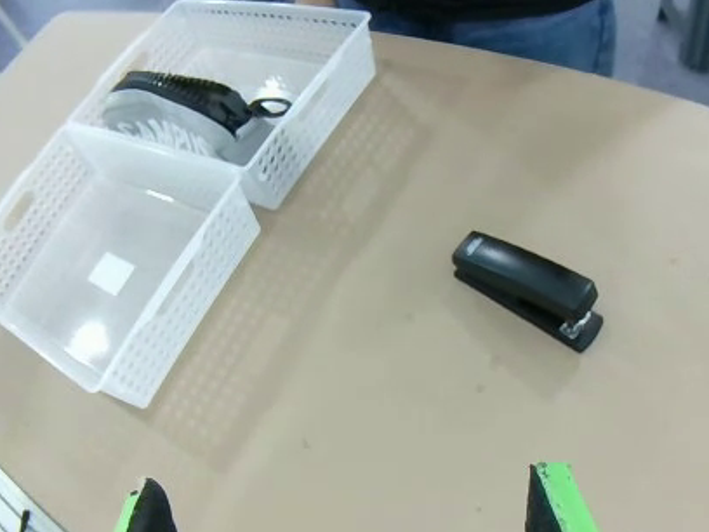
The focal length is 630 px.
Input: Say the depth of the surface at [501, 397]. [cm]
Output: Approximately 43.1 centimetres.
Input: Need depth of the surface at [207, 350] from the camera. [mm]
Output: 524 millimetres from the camera.
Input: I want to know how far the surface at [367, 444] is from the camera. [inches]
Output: Roughly 17.4 inches.
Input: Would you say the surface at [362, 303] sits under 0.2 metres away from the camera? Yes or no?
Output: no
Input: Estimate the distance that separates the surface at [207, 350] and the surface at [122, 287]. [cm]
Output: Approximately 13.0 centimetres.
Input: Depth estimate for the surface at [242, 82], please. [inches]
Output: Maybe 27.3 inches.
